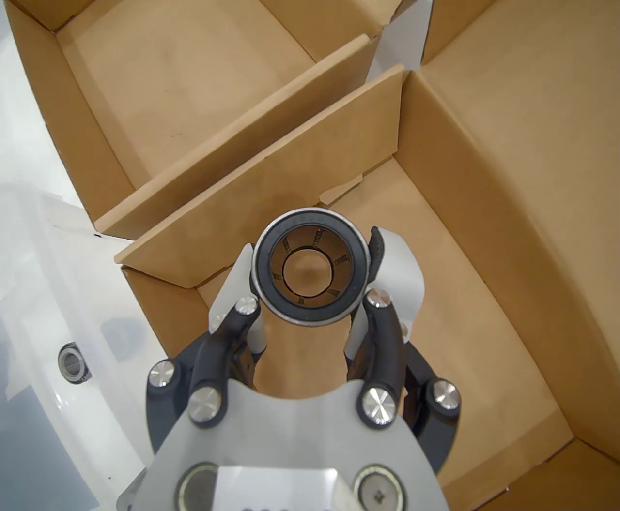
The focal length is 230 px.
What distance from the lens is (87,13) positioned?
0.224 meters

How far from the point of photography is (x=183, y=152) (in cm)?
20.3

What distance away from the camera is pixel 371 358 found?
70 millimetres

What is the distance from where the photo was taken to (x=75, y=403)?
20.6 cm

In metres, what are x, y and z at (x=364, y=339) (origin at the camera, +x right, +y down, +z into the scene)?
(0.022, 0.033, 0.082)

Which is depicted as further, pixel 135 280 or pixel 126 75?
pixel 126 75

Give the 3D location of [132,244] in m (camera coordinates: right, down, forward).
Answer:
(-0.100, -0.002, 0.133)

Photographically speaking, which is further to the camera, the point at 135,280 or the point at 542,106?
the point at 135,280

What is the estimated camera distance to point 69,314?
10.6 cm

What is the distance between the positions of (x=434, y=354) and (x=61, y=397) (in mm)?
351

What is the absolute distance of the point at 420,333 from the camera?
175 mm

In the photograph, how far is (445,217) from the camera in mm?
164

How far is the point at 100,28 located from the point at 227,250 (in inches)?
11.64

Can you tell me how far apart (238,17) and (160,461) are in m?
0.310

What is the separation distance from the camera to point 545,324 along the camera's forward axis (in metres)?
0.130

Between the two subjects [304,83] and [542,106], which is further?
[304,83]

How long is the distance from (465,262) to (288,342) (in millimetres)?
151

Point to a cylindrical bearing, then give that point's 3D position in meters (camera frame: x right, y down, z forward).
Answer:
(310,314), at (0.003, 0.028, 0.095)
